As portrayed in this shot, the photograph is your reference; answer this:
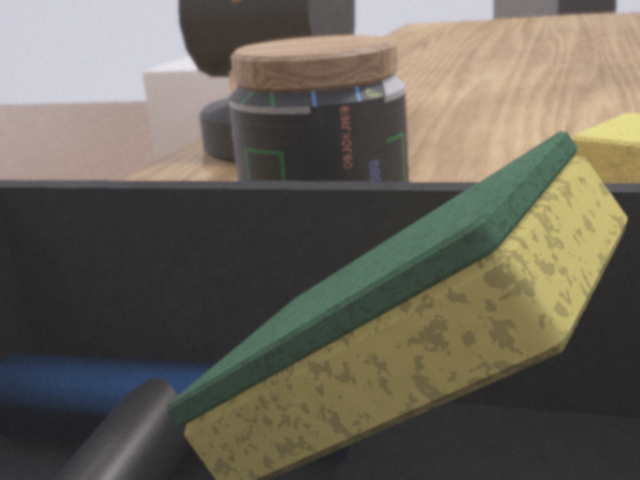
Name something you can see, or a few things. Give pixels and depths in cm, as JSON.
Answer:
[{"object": "sponge", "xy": [413, 320], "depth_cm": 14.2}]

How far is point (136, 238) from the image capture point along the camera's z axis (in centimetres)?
27.4

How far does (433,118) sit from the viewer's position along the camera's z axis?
703 mm

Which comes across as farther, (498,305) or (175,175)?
(175,175)

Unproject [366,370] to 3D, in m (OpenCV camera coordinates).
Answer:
(0.009, 0.025, 0.152)

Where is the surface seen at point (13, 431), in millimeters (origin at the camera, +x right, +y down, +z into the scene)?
(-95, 60, 250)

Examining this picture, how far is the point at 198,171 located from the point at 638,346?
403mm

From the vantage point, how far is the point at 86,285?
28.7 centimetres

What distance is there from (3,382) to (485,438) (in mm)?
149

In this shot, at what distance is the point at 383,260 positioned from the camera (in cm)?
16.8

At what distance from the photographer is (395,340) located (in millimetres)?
146

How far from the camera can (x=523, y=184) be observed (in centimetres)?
14.8

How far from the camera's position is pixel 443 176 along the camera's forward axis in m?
0.527

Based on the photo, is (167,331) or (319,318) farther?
(167,331)

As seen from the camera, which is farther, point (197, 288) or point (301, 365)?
point (197, 288)

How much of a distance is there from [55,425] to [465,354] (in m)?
0.153

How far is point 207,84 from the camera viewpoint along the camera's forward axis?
100.50 inches
